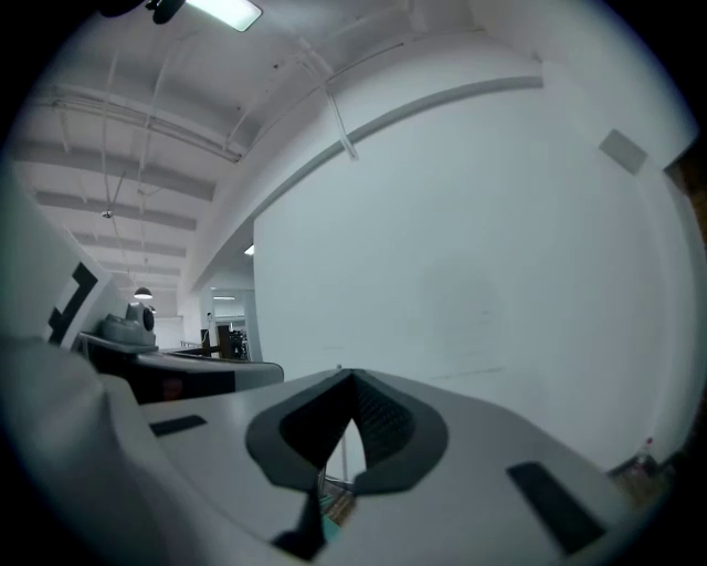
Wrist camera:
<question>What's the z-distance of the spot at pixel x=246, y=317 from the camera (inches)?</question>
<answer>Roughly 162.2 in</answer>
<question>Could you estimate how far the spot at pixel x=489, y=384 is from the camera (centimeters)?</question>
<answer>Roughly 40.4 cm</answer>
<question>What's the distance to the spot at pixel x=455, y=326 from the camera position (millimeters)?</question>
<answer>Roughly 488 mm</answer>
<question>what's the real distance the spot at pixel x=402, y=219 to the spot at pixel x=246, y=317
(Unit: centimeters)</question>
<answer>Roughly 489.4 cm</answer>
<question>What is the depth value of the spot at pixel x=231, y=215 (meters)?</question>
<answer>Roughly 1.466 m</answer>
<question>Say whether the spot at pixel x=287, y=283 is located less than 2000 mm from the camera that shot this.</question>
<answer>Yes</answer>
